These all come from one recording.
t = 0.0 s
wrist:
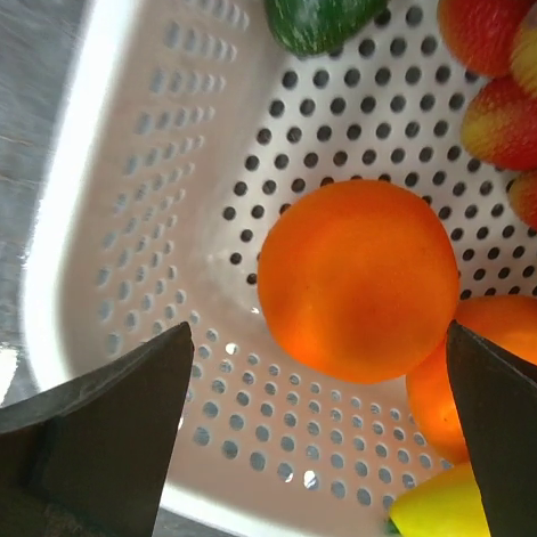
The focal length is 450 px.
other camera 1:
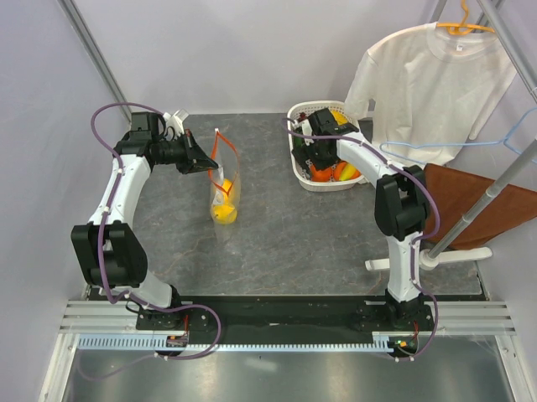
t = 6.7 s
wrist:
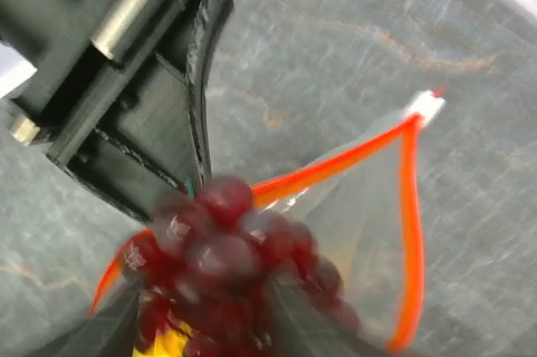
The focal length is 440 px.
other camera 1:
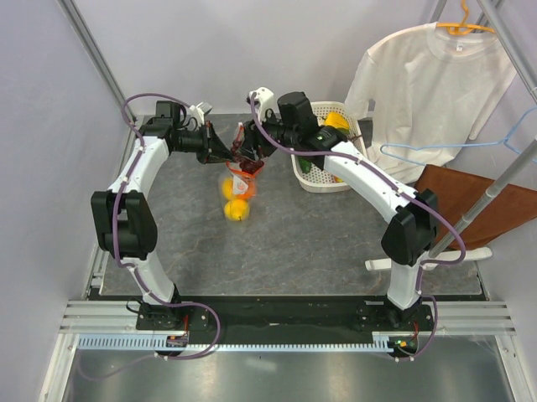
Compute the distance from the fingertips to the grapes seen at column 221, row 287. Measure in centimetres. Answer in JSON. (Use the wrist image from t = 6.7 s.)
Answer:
{"value_cm": 1.3}
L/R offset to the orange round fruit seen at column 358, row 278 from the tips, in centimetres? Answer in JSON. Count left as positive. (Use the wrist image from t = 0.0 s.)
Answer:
{"left_cm": -1.3}
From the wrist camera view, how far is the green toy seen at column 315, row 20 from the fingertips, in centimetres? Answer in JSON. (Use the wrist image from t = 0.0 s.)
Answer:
{"value_cm": 9.8}
